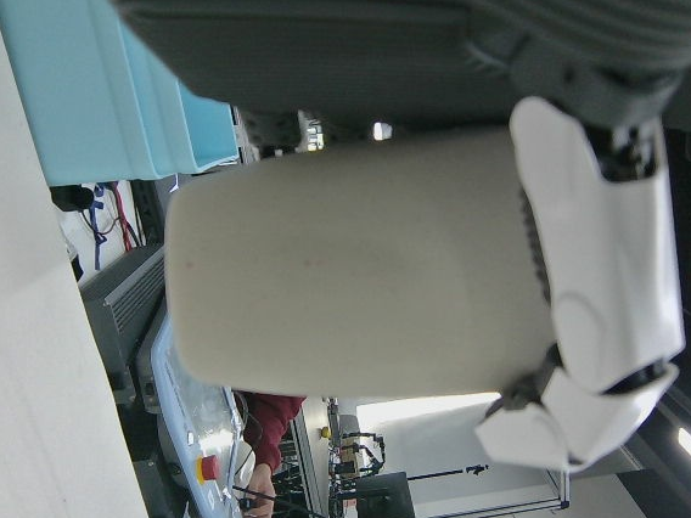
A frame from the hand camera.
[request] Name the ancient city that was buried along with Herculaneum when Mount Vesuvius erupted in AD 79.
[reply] Pompeii
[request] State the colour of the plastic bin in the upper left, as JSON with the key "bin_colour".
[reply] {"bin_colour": "light blue"}
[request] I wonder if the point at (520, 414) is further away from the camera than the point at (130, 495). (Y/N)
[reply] N
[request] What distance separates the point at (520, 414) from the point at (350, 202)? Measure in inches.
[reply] approximately 2.0 in
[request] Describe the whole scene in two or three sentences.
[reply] A large, smooth beige object with rounded corners fills the middle of the view, next to white and dark grey robot parts. Behind it is a cluttered indoor workspace with a plastic bin, a pale work surface, cables and electronic equipment. Part of a person in a dark red sleeve can be seen near the bottom.
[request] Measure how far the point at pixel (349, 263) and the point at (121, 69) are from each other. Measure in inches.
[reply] approximately 15.7 in
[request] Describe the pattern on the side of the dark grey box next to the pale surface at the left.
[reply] It has a row of thin, parallel lines like vent slots.
